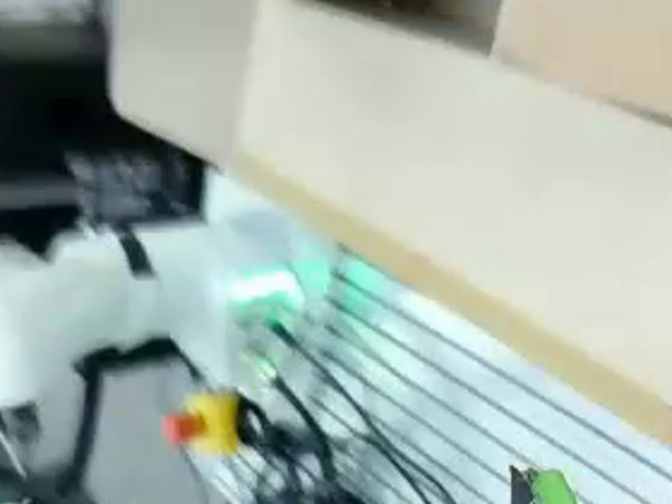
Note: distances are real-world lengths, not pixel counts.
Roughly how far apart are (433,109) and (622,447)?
0.30 m

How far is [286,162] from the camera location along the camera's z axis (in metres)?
0.50

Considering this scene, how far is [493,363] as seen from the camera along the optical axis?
66.7 centimetres

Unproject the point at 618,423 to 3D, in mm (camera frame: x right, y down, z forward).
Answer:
(197, 116, 575)

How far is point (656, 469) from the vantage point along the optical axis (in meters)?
0.55

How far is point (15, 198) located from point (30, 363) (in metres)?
0.91

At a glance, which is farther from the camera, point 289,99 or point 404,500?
point 404,500

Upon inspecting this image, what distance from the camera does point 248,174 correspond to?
523mm

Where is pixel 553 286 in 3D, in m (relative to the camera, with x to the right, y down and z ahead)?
(0.095, 0.014, 0.371)

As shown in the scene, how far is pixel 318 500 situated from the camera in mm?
831

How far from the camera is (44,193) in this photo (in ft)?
4.94

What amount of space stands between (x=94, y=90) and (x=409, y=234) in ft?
3.84

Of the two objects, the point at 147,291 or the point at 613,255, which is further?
the point at 147,291

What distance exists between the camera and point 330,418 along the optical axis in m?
0.82

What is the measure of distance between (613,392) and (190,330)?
0.52 m

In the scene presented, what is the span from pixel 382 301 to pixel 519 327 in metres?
0.36

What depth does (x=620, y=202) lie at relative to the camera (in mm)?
343

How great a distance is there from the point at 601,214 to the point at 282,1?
23.1cm

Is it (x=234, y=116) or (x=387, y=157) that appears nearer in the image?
(x=387, y=157)

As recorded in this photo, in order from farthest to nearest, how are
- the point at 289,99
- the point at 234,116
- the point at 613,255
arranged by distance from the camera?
the point at 234,116
the point at 289,99
the point at 613,255

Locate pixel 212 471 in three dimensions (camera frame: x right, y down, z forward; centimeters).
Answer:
(-14.0, 25.2, 96.8)

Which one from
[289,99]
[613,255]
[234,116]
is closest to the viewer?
[613,255]

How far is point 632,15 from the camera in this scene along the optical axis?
32.7 centimetres
